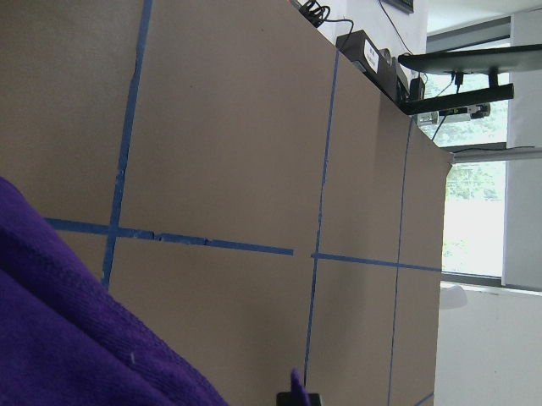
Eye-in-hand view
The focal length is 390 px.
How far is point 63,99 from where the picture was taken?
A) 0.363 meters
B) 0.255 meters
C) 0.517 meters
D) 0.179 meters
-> A
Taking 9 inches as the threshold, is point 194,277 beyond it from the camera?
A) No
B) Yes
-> B
